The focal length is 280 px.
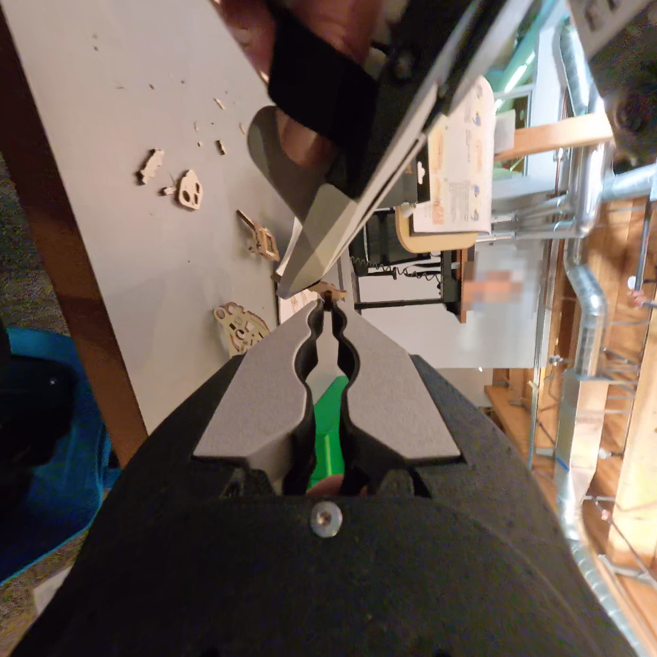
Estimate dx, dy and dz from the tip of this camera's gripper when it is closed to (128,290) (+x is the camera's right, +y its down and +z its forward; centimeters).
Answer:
(-11.6, -0.7, 0.7)

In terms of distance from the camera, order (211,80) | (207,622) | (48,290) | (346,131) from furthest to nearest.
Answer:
1. (48,290)
2. (211,80)
3. (346,131)
4. (207,622)

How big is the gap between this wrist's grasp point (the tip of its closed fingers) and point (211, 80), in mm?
247

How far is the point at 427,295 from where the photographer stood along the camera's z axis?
176.88 inches

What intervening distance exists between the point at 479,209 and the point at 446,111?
56.0cm

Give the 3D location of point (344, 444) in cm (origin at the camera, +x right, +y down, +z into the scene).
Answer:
(0.5, 3.4, 7.9)

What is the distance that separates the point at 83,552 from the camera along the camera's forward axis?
0.048 meters

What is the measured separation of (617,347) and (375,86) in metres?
5.058

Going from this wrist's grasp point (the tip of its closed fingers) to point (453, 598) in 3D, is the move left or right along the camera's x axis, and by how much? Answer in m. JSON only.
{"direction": "right", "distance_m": 0.018}

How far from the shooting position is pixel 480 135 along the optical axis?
1.812 feet

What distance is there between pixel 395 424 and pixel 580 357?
4093 mm

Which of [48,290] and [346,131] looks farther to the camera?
[48,290]

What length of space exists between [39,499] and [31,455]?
3.78 inches

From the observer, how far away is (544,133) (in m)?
2.285

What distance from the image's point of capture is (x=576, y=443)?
319.6 centimetres

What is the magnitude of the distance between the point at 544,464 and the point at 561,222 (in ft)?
13.757

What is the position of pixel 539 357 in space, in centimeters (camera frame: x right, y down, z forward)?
(340.3, 46.6, 443.9)

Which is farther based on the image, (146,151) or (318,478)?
(318,478)

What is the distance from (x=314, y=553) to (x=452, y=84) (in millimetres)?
146

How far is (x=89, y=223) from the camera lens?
14.0 cm

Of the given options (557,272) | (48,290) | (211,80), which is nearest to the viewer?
(211,80)

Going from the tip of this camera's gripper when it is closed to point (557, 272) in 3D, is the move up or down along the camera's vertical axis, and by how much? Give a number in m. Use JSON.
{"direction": "up", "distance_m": 0.764}

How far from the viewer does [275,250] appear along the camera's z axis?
0.306m

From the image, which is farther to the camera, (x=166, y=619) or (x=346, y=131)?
(x=346, y=131)

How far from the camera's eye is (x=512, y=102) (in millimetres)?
3507

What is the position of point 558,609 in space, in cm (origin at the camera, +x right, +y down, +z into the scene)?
(3.3, 4.1, 4.0)

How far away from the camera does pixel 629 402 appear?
3.317 m
